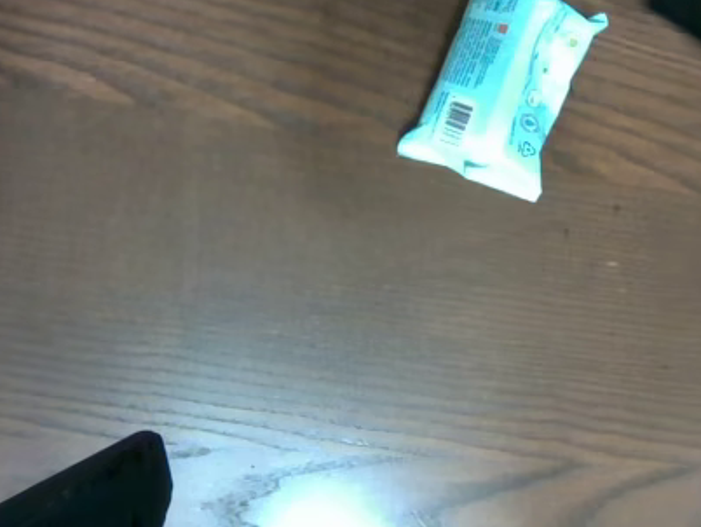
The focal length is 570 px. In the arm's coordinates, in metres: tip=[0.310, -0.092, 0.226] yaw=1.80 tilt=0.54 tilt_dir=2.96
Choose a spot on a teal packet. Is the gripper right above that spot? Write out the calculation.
Teal packet: pixel (478, 133)
Spot straight below the gripper: (336, 335)
Error right in the image ≈ 0.072 m
Error up in the image ≈ 0.112 m
Image right, in the arm's axes = (cos(yaw), sin(yaw)) = (cos(1.80), sin(1.80)) = (-0.227, 0.974)
Image up, in the arm's axes = (-sin(yaw), cos(yaw)) = (-0.974, -0.227)
Move = error right × image right + error up × image up = 0.072 × (-0.227, 0.974) + 0.112 × (-0.974, -0.227) = (-0.125, 0.045) m
Target = tip + move = (0.310, -0.092) + (-0.125, 0.045) = (0.185, -0.047) m
Length of the move = √((-0.125)² + 0.045²) = 0.133 m
Lined up (within 0.02 m)? 0.133 ≥ 0.02, so no
